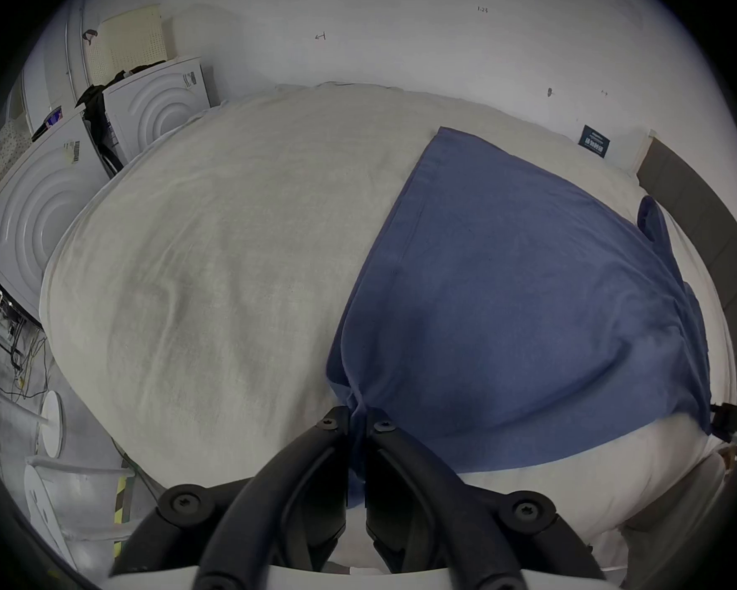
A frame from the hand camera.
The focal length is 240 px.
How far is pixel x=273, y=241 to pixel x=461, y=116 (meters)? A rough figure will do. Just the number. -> 0.55
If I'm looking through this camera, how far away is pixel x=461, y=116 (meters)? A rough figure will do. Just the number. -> 0.44
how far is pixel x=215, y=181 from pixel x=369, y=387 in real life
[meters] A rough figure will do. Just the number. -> 0.30
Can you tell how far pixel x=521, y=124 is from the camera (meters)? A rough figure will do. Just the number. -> 0.53
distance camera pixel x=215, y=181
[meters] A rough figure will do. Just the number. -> 0.24
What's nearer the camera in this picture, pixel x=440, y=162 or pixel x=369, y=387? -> pixel x=369, y=387
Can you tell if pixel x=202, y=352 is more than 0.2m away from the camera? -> No.
